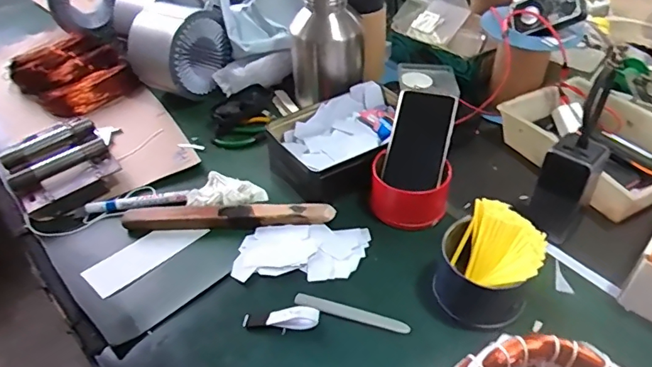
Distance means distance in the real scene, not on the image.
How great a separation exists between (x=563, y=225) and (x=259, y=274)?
379 millimetres

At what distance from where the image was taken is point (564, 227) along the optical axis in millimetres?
592

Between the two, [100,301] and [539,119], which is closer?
[100,301]

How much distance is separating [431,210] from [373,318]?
0.593 feet

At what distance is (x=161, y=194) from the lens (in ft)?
2.290

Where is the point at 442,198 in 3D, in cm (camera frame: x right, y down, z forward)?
(15.6, 2.0, 64.3)

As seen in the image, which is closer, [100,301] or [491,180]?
[100,301]

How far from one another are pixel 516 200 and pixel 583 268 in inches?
5.15

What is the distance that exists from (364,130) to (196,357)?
421 millimetres

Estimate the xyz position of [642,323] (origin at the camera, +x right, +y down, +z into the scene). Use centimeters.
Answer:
(34.6, 15.4, 52.3)

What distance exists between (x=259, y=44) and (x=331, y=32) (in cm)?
17.4

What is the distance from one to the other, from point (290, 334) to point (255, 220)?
17.2 centimetres

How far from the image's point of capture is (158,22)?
93.5 centimetres

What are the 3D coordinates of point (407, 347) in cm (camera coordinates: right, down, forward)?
(9.0, 17.9, 52.4)

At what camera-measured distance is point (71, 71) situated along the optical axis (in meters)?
0.976

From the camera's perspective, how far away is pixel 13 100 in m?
1.002

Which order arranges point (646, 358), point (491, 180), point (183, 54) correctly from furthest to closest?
point (183, 54) > point (491, 180) > point (646, 358)

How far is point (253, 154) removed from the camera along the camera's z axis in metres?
0.770

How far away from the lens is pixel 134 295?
58.4cm

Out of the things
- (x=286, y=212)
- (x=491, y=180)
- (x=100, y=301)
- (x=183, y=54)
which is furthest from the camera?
(x=183, y=54)

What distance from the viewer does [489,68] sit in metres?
0.866

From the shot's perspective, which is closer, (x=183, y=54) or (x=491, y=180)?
(x=491, y=180)

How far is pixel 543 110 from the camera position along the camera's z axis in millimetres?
776
